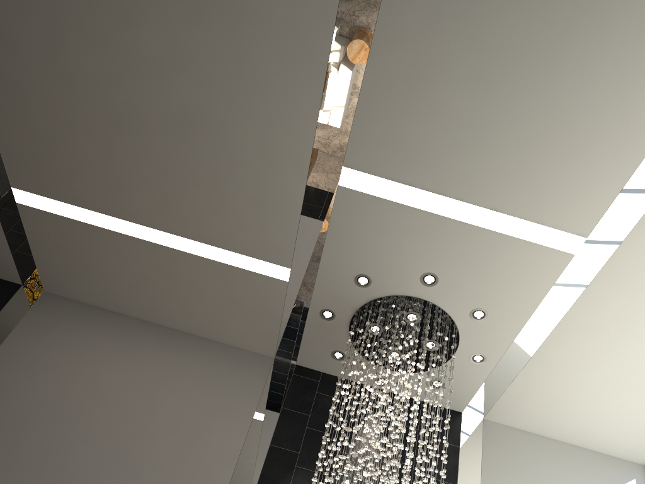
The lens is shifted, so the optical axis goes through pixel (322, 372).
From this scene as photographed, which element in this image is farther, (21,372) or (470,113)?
(21,372)

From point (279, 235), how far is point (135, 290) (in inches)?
89.2

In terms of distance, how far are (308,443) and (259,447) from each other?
59 centimetres

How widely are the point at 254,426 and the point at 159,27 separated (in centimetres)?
413

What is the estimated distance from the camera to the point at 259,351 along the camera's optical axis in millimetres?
7270

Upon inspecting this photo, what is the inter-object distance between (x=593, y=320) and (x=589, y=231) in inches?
44.5

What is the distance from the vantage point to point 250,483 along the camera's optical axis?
6.16 m

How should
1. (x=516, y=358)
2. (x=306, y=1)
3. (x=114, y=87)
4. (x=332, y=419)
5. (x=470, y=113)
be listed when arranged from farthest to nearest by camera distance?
(x=332, y=419) > (x=516, y=358) > (x=114, y=87) > (x=470, y=113) > (x=306, y=1)

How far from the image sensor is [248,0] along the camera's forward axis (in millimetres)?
4083

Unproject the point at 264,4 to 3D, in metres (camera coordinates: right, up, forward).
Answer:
(-0.44, 2.76, 4.08)

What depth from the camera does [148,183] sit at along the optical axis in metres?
5.56

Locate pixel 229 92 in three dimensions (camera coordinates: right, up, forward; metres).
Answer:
(-0.80, 2.40, 4.66)

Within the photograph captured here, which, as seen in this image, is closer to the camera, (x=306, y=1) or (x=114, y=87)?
(x=306, y=1)

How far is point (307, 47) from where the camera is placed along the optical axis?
4246mm

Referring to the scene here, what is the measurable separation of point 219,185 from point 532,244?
122 inches

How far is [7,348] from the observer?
6.64 meters

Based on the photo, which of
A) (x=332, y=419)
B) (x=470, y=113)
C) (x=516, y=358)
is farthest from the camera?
(x=332, y=419)

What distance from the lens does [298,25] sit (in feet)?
13.6

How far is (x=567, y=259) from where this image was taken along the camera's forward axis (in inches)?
204

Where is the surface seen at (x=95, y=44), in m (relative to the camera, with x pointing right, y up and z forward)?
(-1.92, 2.77, 4.59)

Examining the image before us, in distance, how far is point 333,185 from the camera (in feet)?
16.8

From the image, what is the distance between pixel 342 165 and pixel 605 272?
8.88ft
